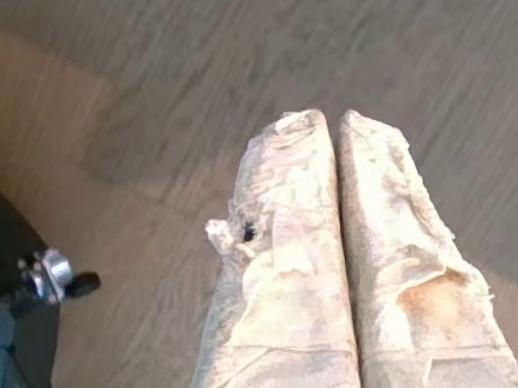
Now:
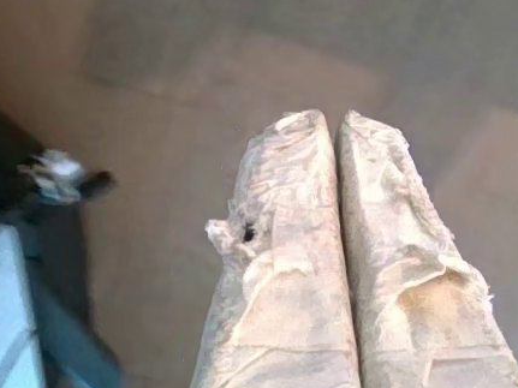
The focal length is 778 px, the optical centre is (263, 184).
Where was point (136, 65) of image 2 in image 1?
[135, 166]
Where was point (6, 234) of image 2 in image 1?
out of view
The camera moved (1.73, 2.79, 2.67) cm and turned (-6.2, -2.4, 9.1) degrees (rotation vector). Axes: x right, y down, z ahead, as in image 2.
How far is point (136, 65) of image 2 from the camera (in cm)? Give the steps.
In image 1: (135, 166)
Lens distortion: small
Without the rotation = (135, 166) rotated by (6.2, 2.4, -9.1) degrees = (159, 100)
Shift in y = 100 − 65 = 35 px
Pixels from centre = 100 − 184 = -84 px
Depth = (focal length × move down − pixels from centre × move ahead) / shift = (778 × 2.79 − (-84) × 2.67) / 35 = (2170.62 − (-224.28)) / 35 = 2394.9 / 35 = 68.4 cm
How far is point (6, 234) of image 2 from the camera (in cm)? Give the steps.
In image 1: out of view, so can't triangulate
Estimated depth ≈ 47.9 cm
